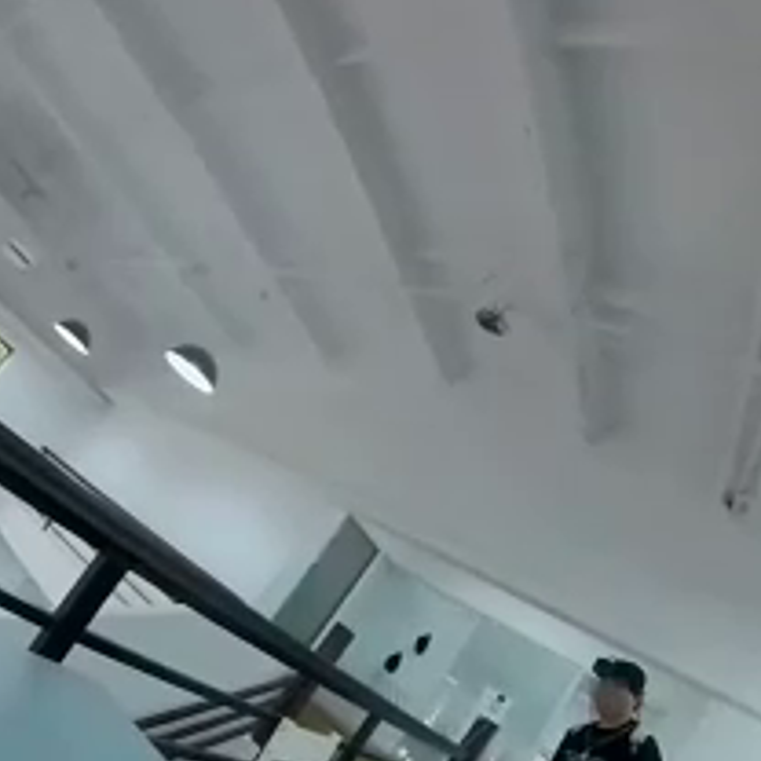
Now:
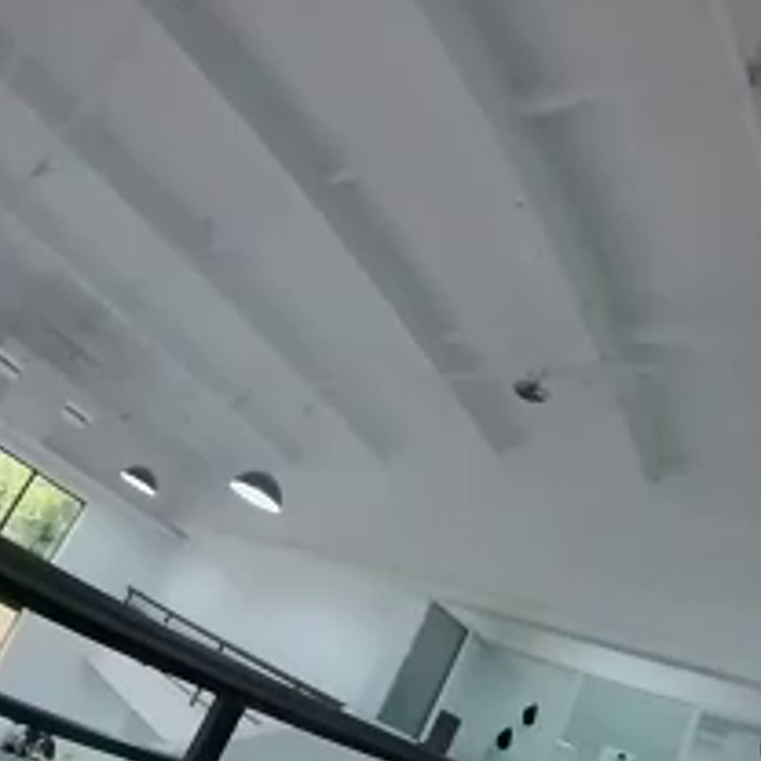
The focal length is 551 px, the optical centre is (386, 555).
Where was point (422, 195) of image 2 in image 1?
[431, 98]
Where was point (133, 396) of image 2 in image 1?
[83, 246]
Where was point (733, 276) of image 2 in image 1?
[720, 261]
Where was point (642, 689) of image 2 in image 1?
[533, 640]
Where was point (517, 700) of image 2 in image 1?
[412, 627]
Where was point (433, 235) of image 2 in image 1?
[432, 142]
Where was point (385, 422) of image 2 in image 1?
[339, 325]
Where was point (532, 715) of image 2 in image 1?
[424, 644]
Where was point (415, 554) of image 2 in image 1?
[341, 464]
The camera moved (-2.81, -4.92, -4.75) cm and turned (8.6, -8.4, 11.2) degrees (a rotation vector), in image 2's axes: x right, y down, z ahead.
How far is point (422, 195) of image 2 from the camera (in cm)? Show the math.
Match in image 1: (431, 98)
Lens distortion: too large to triangulate
Depth ≈ 305.6 cm
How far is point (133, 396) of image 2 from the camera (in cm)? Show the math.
Match in image 1: (83, 246)
Lens distortion: too large to triangulate
Depth ≈ 664.8 cm
